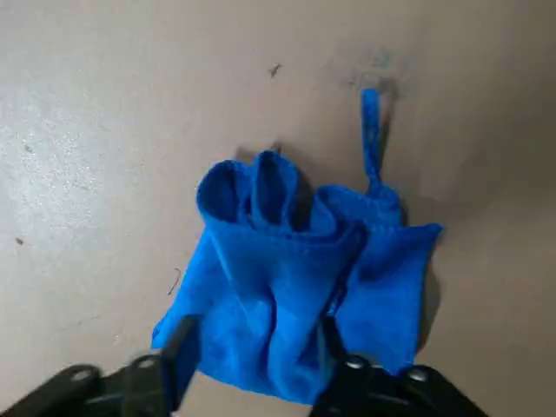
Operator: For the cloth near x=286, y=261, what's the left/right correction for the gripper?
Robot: Just about 12mm to the right.
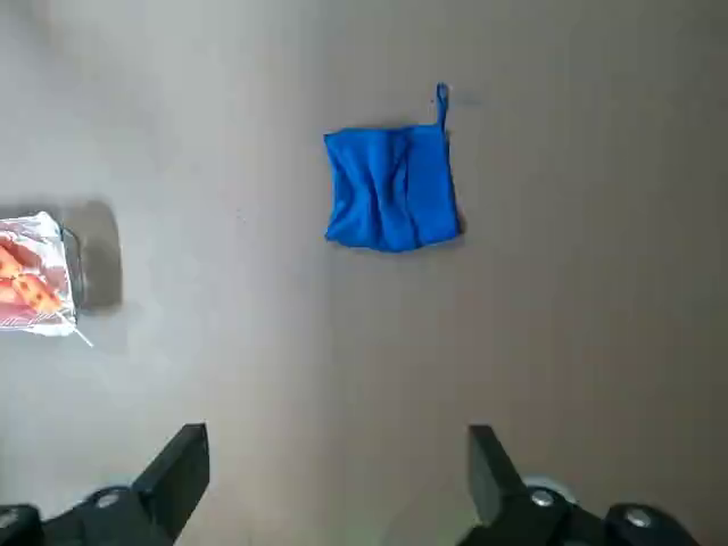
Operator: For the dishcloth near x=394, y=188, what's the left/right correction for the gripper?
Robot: Just about 42mm to the right.
